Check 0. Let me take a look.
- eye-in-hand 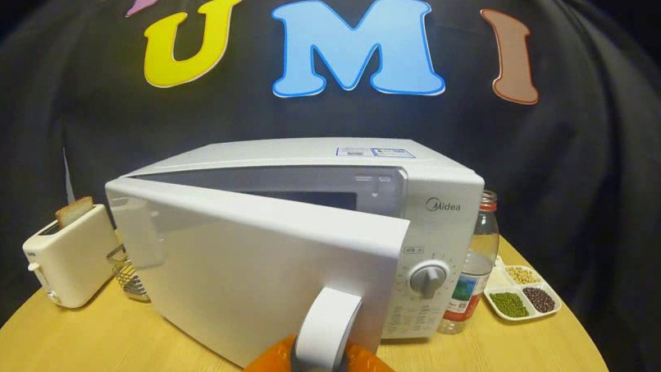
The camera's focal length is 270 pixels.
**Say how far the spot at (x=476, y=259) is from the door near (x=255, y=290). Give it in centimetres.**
23.5 cm

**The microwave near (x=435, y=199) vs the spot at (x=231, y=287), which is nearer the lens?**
the spot at (x=231, y=287)

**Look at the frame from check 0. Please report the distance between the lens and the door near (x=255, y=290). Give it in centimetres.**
14.4 cm

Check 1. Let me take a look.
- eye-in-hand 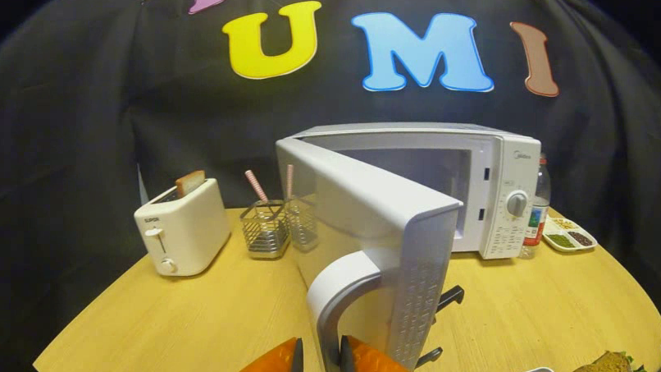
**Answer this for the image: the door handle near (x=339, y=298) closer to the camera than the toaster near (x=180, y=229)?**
yes

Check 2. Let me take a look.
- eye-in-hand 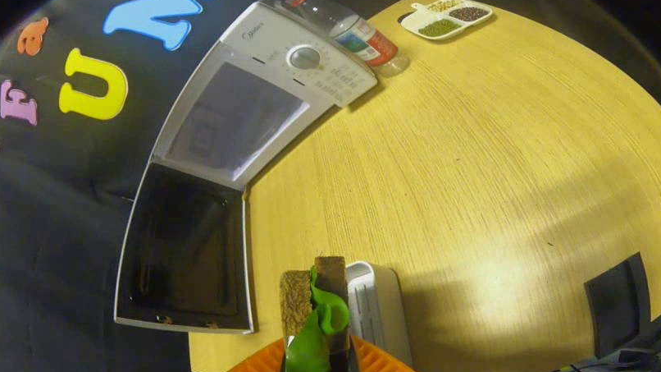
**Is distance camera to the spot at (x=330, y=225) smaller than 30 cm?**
no

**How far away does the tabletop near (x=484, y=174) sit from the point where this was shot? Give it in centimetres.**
23.7 cm

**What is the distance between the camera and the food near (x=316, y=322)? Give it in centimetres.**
10.0 cm

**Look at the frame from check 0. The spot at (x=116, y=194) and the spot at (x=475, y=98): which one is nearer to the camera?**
the spot at (x=116, y=194)

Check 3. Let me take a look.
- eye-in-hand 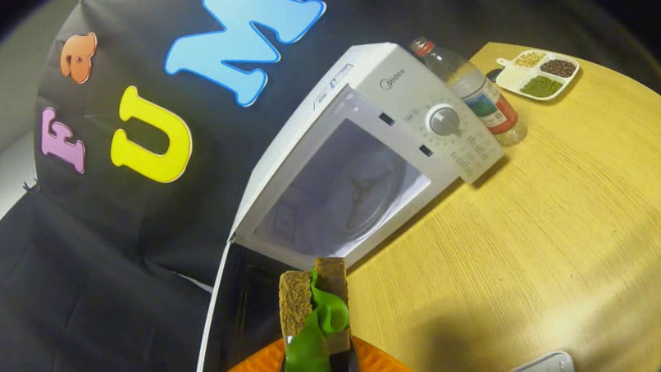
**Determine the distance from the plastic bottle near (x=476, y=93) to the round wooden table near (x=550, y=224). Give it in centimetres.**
20.2 cm

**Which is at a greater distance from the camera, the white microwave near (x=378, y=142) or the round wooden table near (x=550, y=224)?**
the white microwave

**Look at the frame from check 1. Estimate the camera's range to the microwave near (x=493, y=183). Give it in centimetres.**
37.3 cm

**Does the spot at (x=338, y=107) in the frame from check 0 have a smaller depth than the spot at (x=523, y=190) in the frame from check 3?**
no

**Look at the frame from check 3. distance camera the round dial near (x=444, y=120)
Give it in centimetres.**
28.9 cm

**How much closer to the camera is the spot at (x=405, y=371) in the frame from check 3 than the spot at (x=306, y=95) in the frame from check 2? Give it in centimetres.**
34.1 cm

